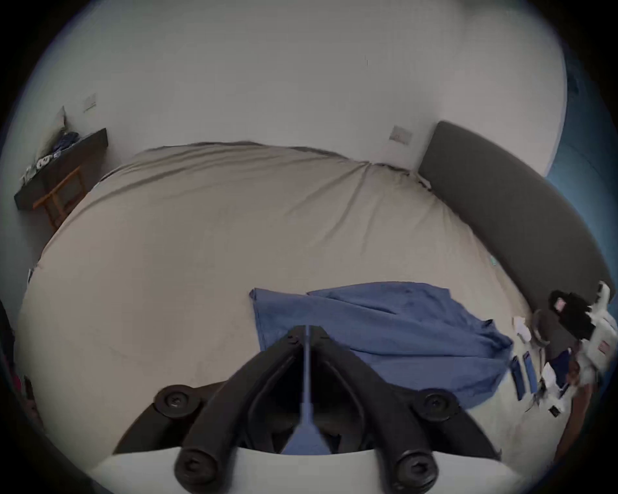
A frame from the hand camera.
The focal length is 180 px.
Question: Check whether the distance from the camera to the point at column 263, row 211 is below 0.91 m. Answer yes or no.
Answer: Yes

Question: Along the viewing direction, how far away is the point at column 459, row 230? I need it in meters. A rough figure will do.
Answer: 0.70 m

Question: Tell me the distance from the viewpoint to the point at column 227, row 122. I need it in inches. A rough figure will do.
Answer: 32 in

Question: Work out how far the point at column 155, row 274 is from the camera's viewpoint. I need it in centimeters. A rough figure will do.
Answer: 28 cm

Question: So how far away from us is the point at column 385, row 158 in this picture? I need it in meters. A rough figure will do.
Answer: 1.12 m

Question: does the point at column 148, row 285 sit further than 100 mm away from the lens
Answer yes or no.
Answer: Yes

